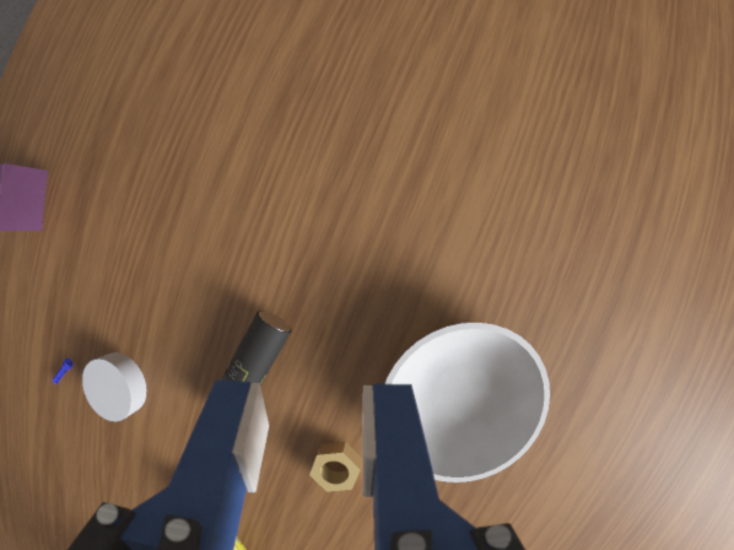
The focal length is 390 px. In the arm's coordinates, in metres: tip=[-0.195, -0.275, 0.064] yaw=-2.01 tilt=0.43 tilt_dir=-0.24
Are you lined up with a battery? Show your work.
Battery: pixel (258, 349)
Going straight down, the gripper lands at: (352, 322)
Offset right in the picture ≈ -0.046 m
Offset up in the picture ≈ -0.011 m
Picture right, in the arm's axes = (cos(yaw), sin(yaw)) = (cos(-2.01), sin(-2.01)) = (-0.425, -0.905)
Picture up, in the arm's axes = (-sin(yaw), cos(yaw)) = (0.905, -0.425)
Move = offset right * picture right + offset up * picture up = -0.046 * (-0.425, -0.905) + (-0.011) * (0.905, -0.425) = (0.010, 0.046) m
New position = tip + move = (-0.195, -0.275) + (0.010, 0.046) = (-0.185, -0.229) m
Length of the move = sqrt(0.010^2 + 0.046^2) = 0.047 m
Lined up (within 0.02 m)? 0.047 >= 0.02, so no
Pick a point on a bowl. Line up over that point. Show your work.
Bowl: pixel (475, 398)
Going straight down, the gripper lands at: (352, 322)
Offset right in the picture ≈ 0.068 m
Offset up in the picture ≈ -0.042 m
Picture right, in the arm's axes = (cos(yaw), sin(yaw)) = (cos(-2.01), sin(-2.01)) = (-0.425, -0.905)
Picture up, in the arm's axes = (-sin(yaw), cos(yaw)) = (0.905, -0.425)
Move = offset right * picture right + offset up * picture up = 0.068 * (-0.425, -0.905) + (-0.042) * (0.905, -0.425) = (-0.067, -0.044) m
New position = tip + move = (-0.195, -0.275) + (-0.067, -0.044) = (-0.262, -0.319) m
Length of the move = sqrt((-0.067)^2 + (-0.044)^2) = 0.080 m
Lined up before the move (within 0.02 m)? 0.080 >= 0.02, so no
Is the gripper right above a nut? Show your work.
Nut: pixel (334, 476)
Going straight down, the gripper lands at: (352, 322)
Offset right in the picture ≈ -0.010 m
Offset up in the picture ≈ -0.093 m
Picture right, in the arm's axes = (cos(yaw), sin(yaw)) = (cos(-2.01), sin(-2.01)) = (-0.425, -0.905)
Picture up, in the arm's axes = (-sin(yaw), cos(yaw)) = (0.905, -0.425)
Move = offset right * picture right + offset up * picture up = -0.010 * (-0.425, -0.905) + (-0.093) * (0.905, -0.425) = (-0.080, 0.049) m
New position = tip + move = (-0.195, -0.275) + (-0.080, 0.049) = (-0.275, -0.226) m
Length of the move = sqrt((-0.080)^2 + 0.049^2) = 0.094 m
Lined up (within 0.02 m)? 0.094 >= 0.02, so no
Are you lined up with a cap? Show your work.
Cap: pixel (114, 386)
Going straight down, the gripper lands at: (352, 322)
Offset right in the picture ≈ -0.147 m
Offset up in the picture ≈ -0.042 m
Picture right, in the arm's axes = (cos(yaw), sin(yaw)) = (cos(-2.01), sin(-2.01)) = (-0.425, -0.905)
Picture up, in the arm's axes = (-sin(yaw), cos(yaw)) = (0.905, -0.425)
Move = offset right * picture right + offset up * picture up = -0.147 * (-0.425, -0.905) + (-0.042) * (0.905, -0.425) = (0.024, 0.151) m
New position = tip + move = (-0.195, -0.275) + (0.024, 0.151) = (-0.171, -0.124) m
Length of the move = sqrt(0.024^2 + 0.151^2) = 0.153 m
Lined up (within 0.02 m)? 0.153 >= 0.02, so no
